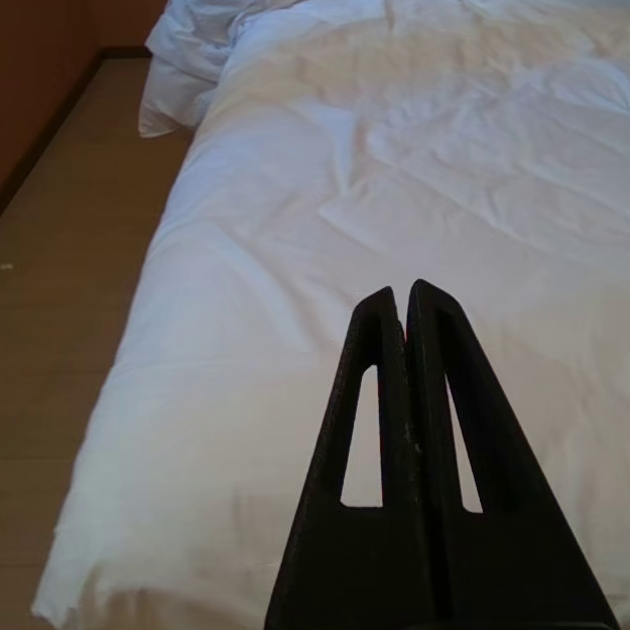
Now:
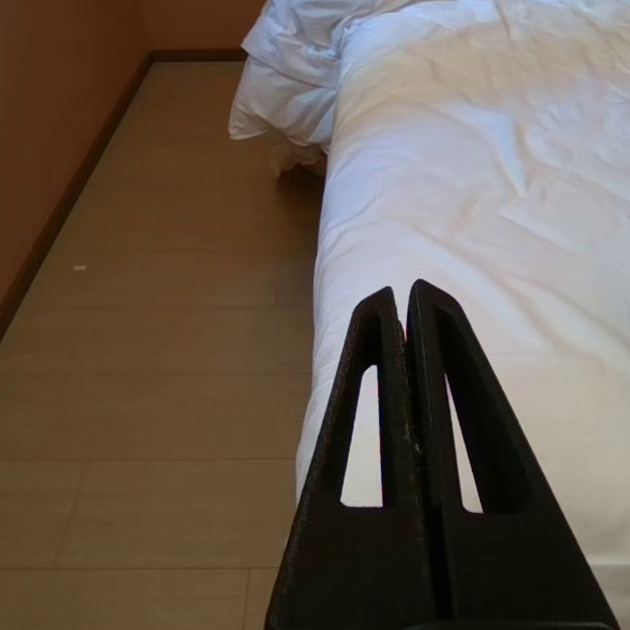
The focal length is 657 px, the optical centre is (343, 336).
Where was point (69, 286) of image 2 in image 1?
out of view
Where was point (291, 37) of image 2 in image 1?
[190, 35]
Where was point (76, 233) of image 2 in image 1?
[6, 231]
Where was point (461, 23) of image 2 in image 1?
[345, 19]
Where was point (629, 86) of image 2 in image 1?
[492, 82]
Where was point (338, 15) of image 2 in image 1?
[231, 12]
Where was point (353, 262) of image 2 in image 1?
[165, 263]
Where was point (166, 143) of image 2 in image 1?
[107, 141]
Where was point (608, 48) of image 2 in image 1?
[484, 44]
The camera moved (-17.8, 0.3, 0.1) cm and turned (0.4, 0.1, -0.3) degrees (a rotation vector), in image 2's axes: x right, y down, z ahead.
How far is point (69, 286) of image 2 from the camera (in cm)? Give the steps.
In image 1: out of view, so can't triangulate
Depth by eye ≈ 148.3 cm
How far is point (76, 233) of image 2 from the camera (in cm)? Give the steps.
In image 1: (6, 231)
Lens distortion: small
Corrected for the turn = (6, 231) rotated by (-0.4, -0.1, 0.3) degrees = (5, 234)
Disparity in x = 5 − 76 = -71 px
Pixels from centre = 5 − 343 = -338 px
Depth = (focal length × move right − pixels from centre × move ahead) / disparity = (657 × (-17.8) − (-338) × 0.1) / (-71) = (-11694.6 − (-33.8)) / (-71) = -11660.8 / (-71) = 164.2 cm
